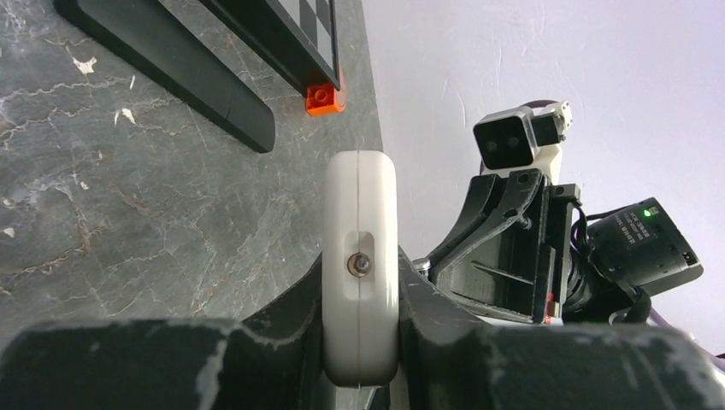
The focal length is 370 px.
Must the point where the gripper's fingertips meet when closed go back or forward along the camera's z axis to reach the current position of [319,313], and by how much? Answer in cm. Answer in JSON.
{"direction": "back", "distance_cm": 6.2}

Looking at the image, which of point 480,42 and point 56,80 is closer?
point 56,80

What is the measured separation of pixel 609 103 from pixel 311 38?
0.601 metres

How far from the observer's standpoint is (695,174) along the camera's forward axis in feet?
2.124

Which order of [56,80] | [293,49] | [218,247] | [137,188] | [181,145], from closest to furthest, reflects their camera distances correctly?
[56,80] → [137,188] → [181,145] → [218,247] → [293,49]

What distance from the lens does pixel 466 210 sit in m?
0.259

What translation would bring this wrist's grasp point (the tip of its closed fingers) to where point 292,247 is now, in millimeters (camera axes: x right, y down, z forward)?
(-63, 17, 170)

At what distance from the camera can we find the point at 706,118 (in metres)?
0.631

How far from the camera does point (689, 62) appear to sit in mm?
626

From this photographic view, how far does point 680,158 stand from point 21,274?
0.861 meters

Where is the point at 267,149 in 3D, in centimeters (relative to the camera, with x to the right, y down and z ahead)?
(-7.5, -4.2, 27.2)

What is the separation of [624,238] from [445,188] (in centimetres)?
48.8

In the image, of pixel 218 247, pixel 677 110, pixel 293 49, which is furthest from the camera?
pixel 677 110

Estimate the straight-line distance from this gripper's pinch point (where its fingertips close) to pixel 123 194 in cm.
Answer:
11.3

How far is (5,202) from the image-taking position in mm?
123

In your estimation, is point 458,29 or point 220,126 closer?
point 220,126

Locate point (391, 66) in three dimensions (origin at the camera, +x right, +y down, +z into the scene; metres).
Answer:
(0.046, -0.280, 0.738)

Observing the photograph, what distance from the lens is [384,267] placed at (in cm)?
8.2

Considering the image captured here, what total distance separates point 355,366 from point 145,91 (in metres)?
0.176

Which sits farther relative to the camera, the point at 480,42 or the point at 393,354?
the point at 480,42

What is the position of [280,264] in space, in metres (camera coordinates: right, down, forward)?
(-0.070, 0.046, 0.294)

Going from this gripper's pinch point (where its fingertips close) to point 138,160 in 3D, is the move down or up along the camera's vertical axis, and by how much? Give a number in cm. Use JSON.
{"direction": "up", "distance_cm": 4.1}

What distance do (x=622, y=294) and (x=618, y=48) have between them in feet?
1.799

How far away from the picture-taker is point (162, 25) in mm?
186

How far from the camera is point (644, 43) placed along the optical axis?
0.639m

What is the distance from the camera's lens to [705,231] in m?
0.659

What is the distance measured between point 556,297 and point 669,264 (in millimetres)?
99
